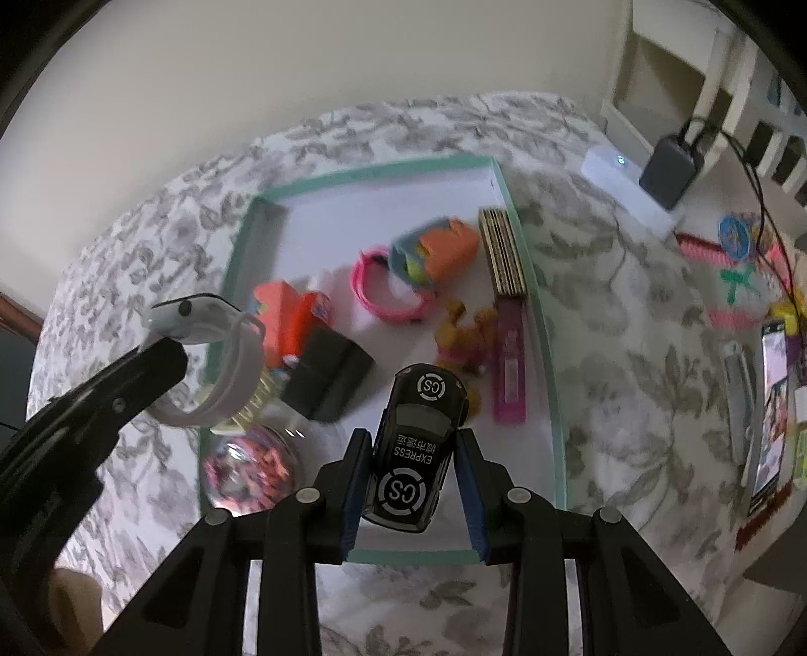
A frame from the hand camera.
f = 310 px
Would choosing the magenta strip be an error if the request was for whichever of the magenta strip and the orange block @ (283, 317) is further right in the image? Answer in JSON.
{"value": "no"}
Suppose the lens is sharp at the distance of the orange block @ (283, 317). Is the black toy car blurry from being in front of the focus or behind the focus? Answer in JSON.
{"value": "in front of the focus"}
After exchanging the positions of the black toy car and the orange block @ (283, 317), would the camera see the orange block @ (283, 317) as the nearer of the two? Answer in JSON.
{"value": "yes"}
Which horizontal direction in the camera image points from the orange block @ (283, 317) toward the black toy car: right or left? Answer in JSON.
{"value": "right"}
